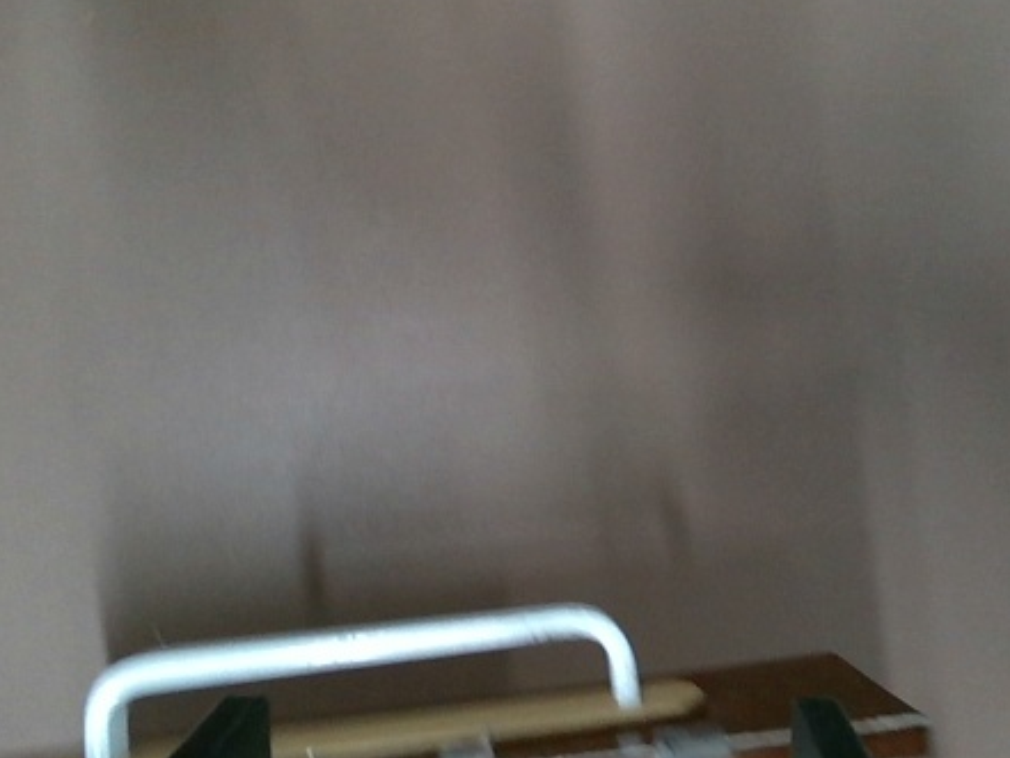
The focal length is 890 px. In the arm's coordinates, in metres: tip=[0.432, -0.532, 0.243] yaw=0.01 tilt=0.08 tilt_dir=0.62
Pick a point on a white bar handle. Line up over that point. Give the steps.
White bar handle: pixel (115, 695)
Where the gripper would land: (532, 496)
Gap right in the image ~ -0.140 m
Gap up in the image ~ -0.045 m
Image right, in the arm's axes = (cos(yaw), sin(yaw)) = (cos(0.01), sin(0.01)) = (1.000, 0.010)
Image up, in the arm's axes = (-sin(yaw), cos(yaw)) = (-0.010, 1.000)
Move = gap right * image right + gap up * image up = -0.140 * (1.000, 0.010) + (-0.045) * (-0.010, 1.000) = (-0.140, -0.046) m
Target = tip + move = (0.432, -0.532) + (-0.140, -0.046) = (0.292, -0.578) m
Distance to move = sqrt((-0.140)**2 + (-0.046)**2) = 0.147 m
Lined up to begin with (within 0.02 m)? 0.147 >= 0.02, so no
